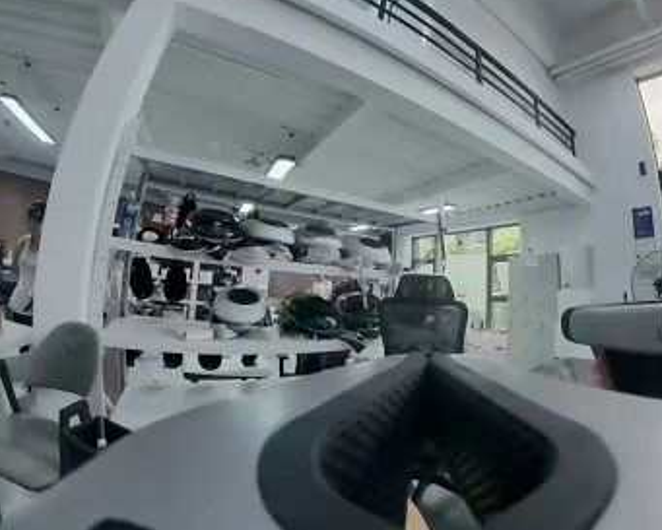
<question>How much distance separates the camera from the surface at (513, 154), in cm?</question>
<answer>Roughly 231.7 centimeters.</answer>
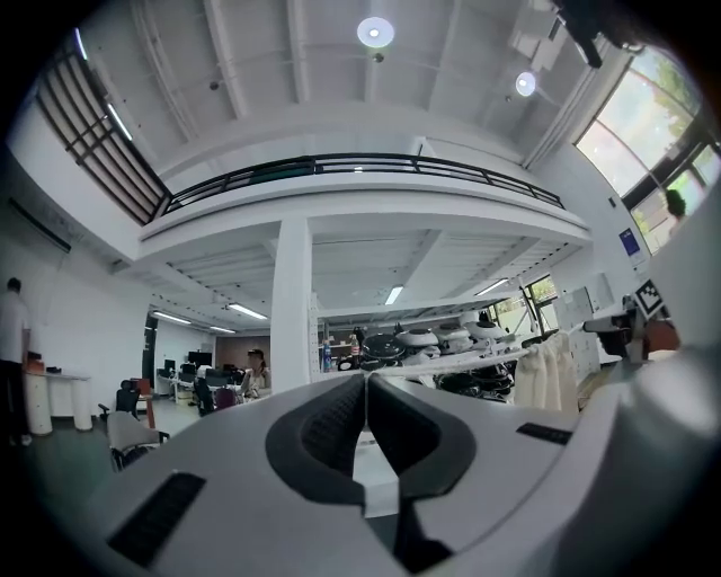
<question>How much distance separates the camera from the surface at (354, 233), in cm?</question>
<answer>Roughly 198.3 centimeters.</answer>
